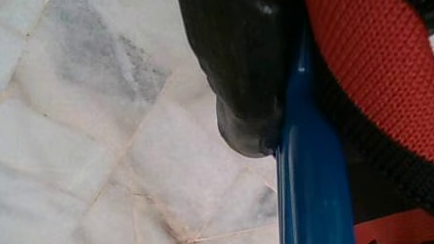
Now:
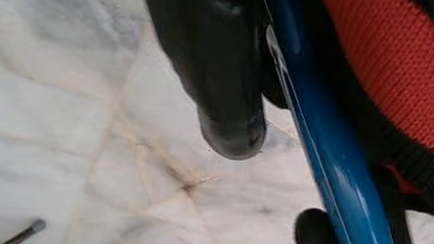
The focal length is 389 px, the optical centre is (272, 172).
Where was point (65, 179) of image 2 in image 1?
[57, 219]
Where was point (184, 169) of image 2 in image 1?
[179, 226]
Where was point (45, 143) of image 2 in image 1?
[45, 180]
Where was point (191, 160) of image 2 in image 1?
[188, 218]
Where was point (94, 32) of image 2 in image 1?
[114, 80]
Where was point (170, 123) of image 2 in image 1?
[173, 178]
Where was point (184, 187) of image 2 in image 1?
out of view
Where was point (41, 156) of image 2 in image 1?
[38, 192]
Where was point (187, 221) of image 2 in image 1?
out of view
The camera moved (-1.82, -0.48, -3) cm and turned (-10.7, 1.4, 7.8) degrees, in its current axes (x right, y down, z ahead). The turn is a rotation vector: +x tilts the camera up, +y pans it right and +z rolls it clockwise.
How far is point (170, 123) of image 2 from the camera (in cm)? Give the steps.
Same point in image 1: (173, 178)
Lens distortion: small
Corrected for the turn = (173, 178) rotated by (10.7, -1.4, -7.8) degrees = (158, 119)
Shift in x = 158 - 170 = -12 px
Pixels from centre = 158 - 272 = -114 px
Depth = (focal length * move right - pixels from centre * move ahead) / shift = (389 * (-1.82) - (-114) * (-3)) / (-12) = (-707.98 - 342) / (-12) = -1049.98 / (-12) = 87.5 cm
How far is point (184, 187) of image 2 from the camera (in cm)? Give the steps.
Same point in image 1: out of view, so can't triangulate
Depth ~ 97.1 cm
